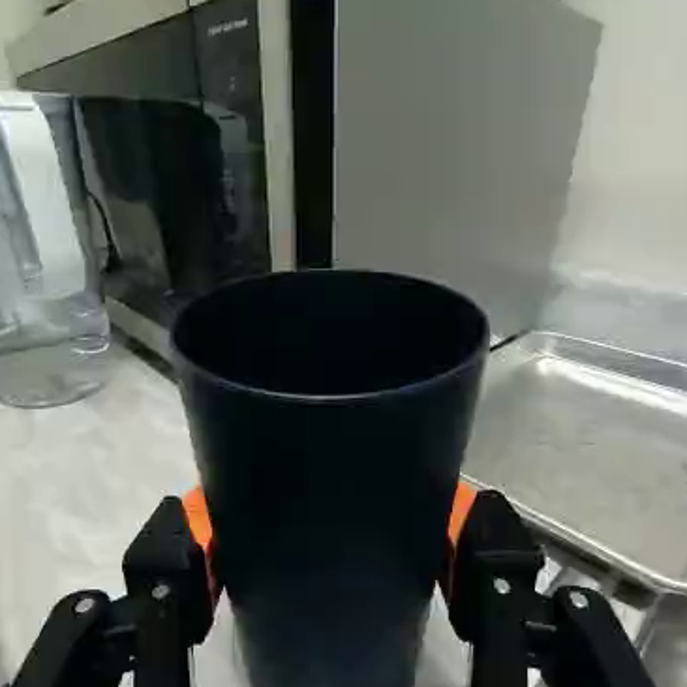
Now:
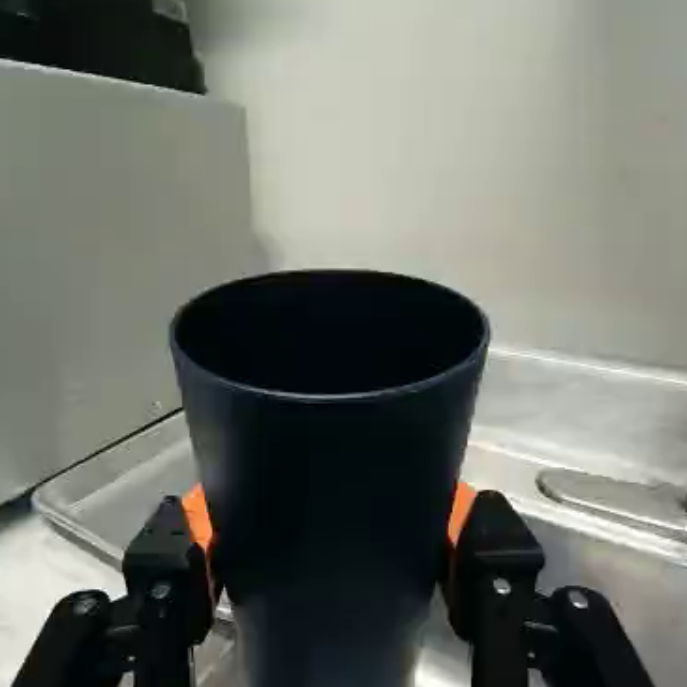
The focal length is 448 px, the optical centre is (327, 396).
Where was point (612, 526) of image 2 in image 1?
out of view
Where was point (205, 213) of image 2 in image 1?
[544, 146]
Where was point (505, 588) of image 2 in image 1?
on the gripper
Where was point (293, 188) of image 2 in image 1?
[619, 125]
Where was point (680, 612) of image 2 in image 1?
out of view
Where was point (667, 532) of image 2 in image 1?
out of view
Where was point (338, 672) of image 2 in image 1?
moved
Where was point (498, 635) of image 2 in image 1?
on the gripper
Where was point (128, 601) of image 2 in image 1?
on the gripper
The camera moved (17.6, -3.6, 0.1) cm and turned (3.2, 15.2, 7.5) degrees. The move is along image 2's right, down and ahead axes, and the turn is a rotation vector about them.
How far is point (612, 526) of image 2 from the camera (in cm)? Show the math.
In image 1: out of view, so can't triangulate
Depth ≈ 35.5 cm
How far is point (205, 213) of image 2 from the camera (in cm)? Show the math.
In image 1: (544, 146)
Lens distortion: small
With the camera's turn undone = (544, 146) rotated by (-3.2, -15.2, -7.5) degrees = (379, 179)
Disparity in x = 379 - 205 = 174 px
Pixels from centre = 379 - 327 = 52 px
Depth = (focal length · move right - pixels from centre · move ahead) / disparity = (448 · 17.6 - 52 · 0.1) / 174 = (7884.8 - 5.2) / 174 = 7879.6 / 174 = 45.3 cm
